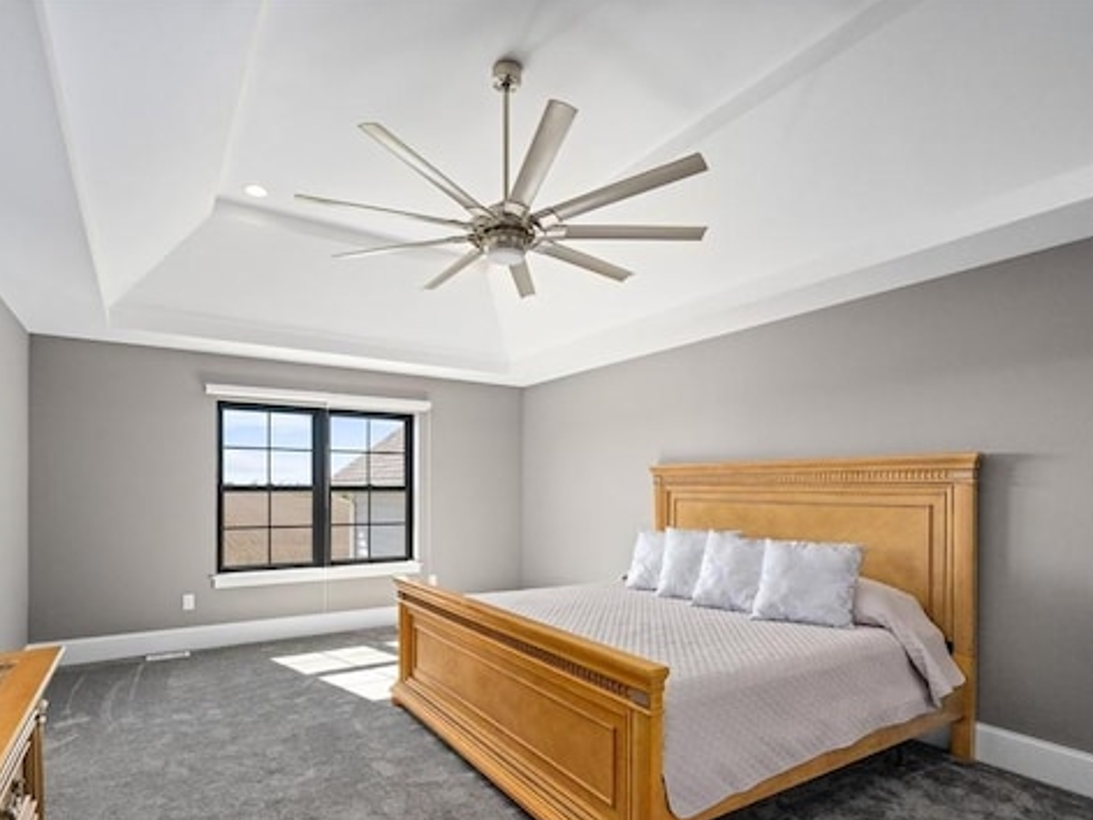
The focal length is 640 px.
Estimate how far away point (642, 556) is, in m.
3.98
